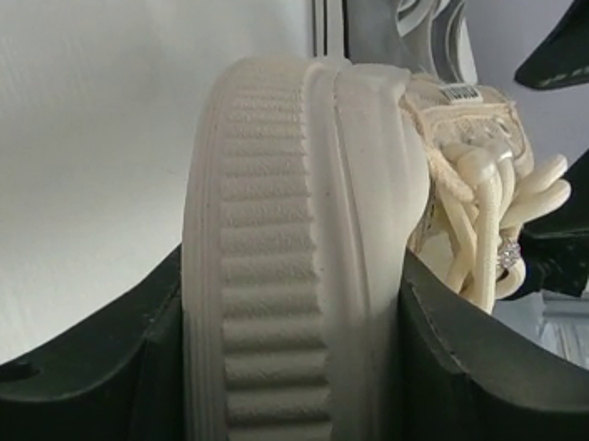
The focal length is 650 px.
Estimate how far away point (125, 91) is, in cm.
32.4
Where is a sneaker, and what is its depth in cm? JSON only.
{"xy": [334, 164], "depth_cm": 11.6}
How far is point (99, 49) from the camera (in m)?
0.312
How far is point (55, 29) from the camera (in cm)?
29.2
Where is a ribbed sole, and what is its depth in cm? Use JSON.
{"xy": [259, 333], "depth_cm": 9.8}
